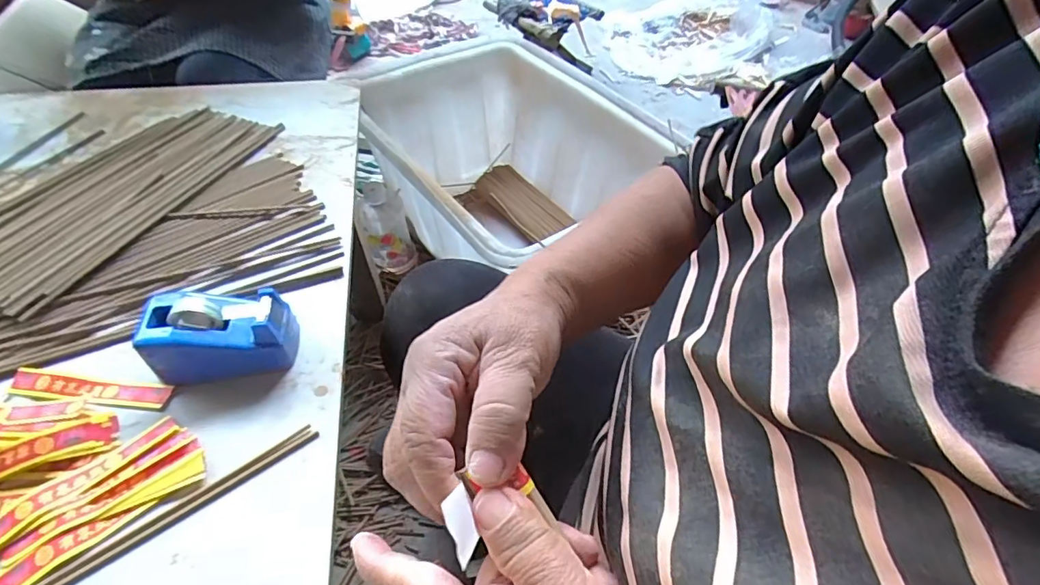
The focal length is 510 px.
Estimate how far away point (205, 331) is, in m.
0.374
